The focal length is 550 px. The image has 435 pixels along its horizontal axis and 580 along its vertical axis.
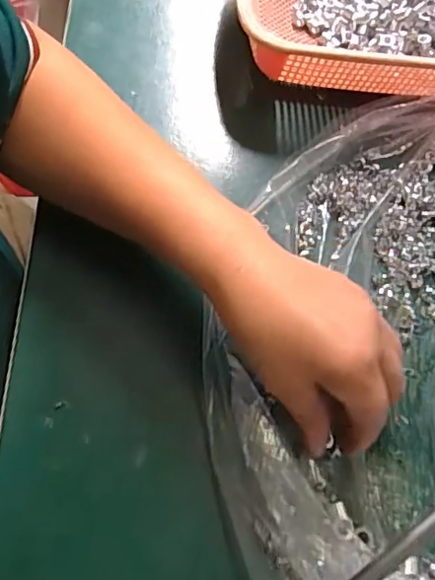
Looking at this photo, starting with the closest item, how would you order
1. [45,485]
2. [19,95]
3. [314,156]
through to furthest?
[19,95] < [45,485] < [314,156]

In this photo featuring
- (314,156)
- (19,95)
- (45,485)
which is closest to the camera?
(19,95)

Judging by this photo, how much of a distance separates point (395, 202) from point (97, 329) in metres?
0.24

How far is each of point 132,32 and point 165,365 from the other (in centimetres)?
27.8

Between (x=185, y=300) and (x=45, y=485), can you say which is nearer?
(x=45, y=485)

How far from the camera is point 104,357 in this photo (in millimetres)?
390

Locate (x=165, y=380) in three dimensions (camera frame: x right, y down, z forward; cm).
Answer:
(-3.3, 5.2, 39.5)

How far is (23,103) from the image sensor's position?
31.3 centimetres

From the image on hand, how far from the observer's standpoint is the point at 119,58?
444 millimetres

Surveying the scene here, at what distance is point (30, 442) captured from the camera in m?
0.37

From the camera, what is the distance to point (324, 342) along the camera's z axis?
30.5 centimetres

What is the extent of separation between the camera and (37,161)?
325mm

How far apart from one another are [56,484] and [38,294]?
0.11 metres

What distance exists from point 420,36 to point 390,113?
0.337 feet

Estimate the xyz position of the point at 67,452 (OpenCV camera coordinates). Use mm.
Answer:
(-87, 88, 371)

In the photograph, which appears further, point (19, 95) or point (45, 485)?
point (45, 485)

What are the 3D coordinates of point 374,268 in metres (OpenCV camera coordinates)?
(0.117, -0.020, 0.413)

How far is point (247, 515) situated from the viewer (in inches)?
14.25

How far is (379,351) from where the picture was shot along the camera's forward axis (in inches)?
12.27

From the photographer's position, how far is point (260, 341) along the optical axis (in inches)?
12.33

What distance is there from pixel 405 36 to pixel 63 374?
394 millimetres

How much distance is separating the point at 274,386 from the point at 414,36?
347 mm

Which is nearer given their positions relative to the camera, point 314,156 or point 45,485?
point 45,485
